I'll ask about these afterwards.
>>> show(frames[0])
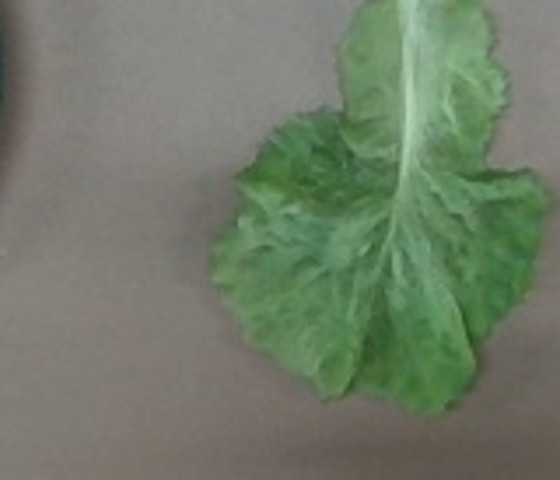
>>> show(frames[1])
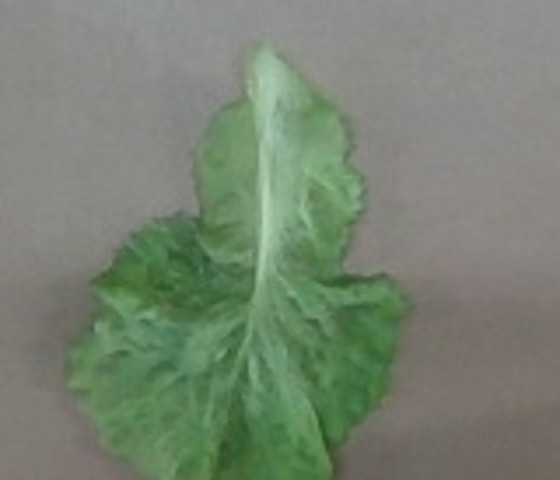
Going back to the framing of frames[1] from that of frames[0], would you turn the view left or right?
Right.

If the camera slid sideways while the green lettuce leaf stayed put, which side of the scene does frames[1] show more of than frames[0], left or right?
Right.

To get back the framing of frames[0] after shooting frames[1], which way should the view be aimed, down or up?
Down.

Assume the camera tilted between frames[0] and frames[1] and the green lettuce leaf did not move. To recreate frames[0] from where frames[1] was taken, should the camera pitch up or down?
Down.

